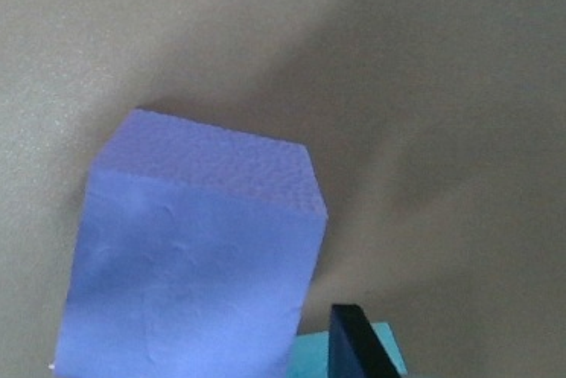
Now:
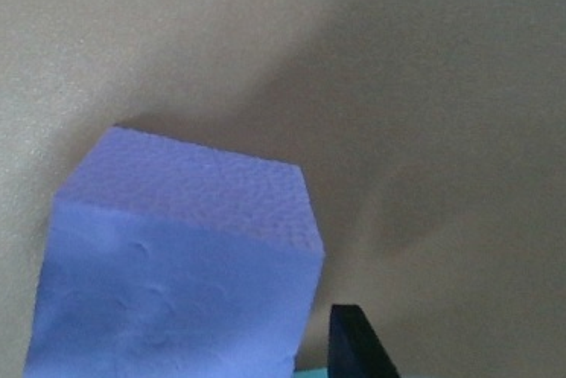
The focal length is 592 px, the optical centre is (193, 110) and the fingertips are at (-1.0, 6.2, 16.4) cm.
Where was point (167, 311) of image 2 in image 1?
[189, 267]
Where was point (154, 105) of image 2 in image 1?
[173, 90]
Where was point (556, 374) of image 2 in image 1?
[538, 340]
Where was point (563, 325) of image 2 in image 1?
[545, 294]
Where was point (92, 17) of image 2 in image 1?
[117, 9]
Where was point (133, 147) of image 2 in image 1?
[155, 126]
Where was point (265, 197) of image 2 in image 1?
[275, 170]
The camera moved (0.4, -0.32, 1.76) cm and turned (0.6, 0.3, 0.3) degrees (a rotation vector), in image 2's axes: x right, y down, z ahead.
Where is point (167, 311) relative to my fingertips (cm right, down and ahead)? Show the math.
In image 1: (189, 267)
Lens distortion: small
Without the rotation = (189, 267) rotated by (-0.6, -0.3, -0.3) degrees = (187, 274)
Disparity in y = 274 - 311 = -37 px
Pixels from centre = 274 - 110 = 164 px
Depth = (focal length * move down - pixels from centre * move ahead) / disparity = (592 * (-0.32) - 164 * 1.76) / (-37) = (-189.44 - 288.64) / (-37) = -478.08 / (-37) = 12.9 cm
Right of the camera = (x - centre x) * depth / focal length = (167 - 193) * 12.9 / 592 = -0.6 cm
Down from the camera = (y - centre y) * depth / focal length = (311 - 110) * 12.9 / 592 = 4.4 cm
Offset = (right, down, depth) - fingertips = (-0.6, 4.4, 12.9) - (-1.0, 6.2, 16.4) = (0.4, -1.8, -3.5) cm
Is that point where the fingertips would close? no
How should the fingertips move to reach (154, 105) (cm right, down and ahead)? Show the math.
In image 1: (173, 90)
Lens distortion: small
Without the rotation = (173, 90) rotated by (-0.6, -0.3, -0.3) degrees = (170, 96)
Disparity in x = 170 - 154 = 16 px
Pixels from centre = 170 - 193 = -23 px
Depth = (focal length * move right - pixels from centre * move ahead) / disparity = (592 * 0.4 - (-23) * 1.76) / 16 = (236.8 - (-40.48)) / 16 = 277.28 / 16 = 17.3 cm
Right of the camera = (x - centre x) * depth / focal length = (154 - 193) * 17.3 / 592 = -1.1 cm
Down from the camera = (y - centre y) * depth / focal length = (105 - 110) * 17.3 / 592 = -0.1 cm
Offset = (right, down, depth) - fingertips = (-1.1, -0.1, 17.3) - (-1.0, 6.2, 16.4) = (-0.1, -6.3, 0.9) cm
Is that point where the fingertips would close? no
